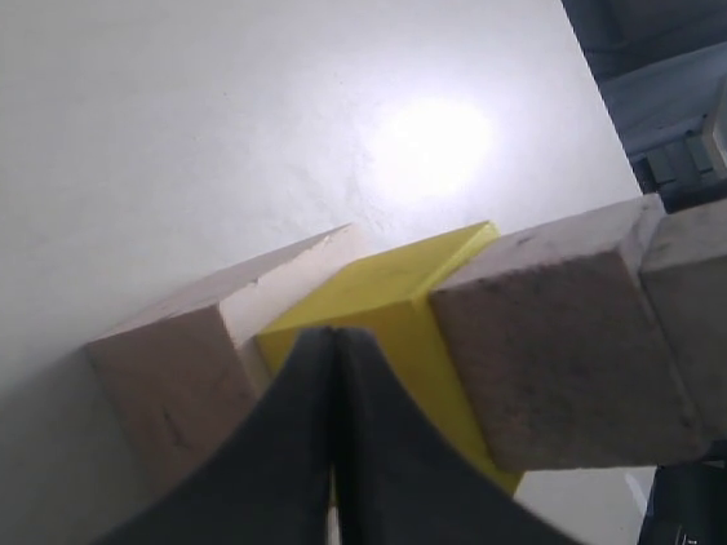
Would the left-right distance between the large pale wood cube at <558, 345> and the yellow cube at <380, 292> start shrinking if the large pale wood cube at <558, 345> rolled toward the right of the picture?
no
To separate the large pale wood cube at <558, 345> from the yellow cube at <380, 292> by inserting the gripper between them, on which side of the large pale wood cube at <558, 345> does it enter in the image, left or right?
left
